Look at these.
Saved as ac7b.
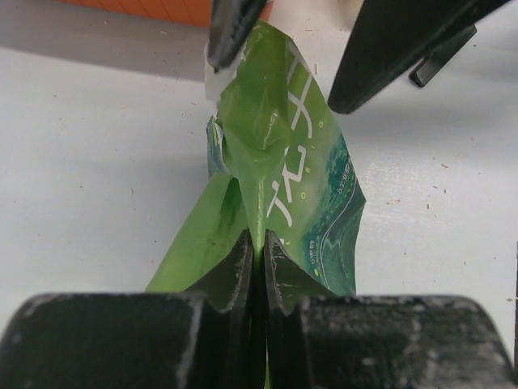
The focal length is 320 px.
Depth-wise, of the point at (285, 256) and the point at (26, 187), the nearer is the point at (285, 256).
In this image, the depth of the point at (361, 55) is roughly 12.8 centimeters.
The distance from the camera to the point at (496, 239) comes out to 33.6 centimeters.
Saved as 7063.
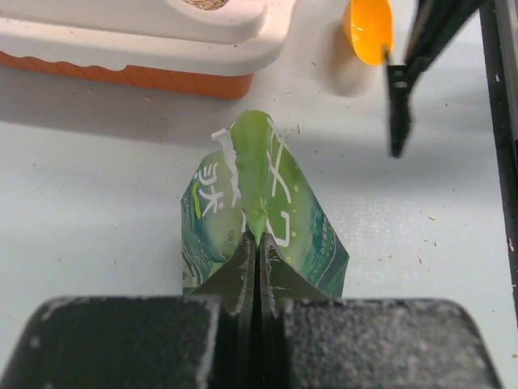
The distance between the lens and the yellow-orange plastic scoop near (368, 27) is 37.0 centimeters.
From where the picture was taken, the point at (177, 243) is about 33.5 centimeters away.
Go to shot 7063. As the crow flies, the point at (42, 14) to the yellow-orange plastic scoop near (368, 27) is 33.4 centimeters.
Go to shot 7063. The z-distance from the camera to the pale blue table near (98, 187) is 34.9 centimeters.
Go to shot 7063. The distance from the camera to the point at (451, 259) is 33.9 centimeters.
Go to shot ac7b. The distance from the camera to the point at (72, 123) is 36.1 centimeters.
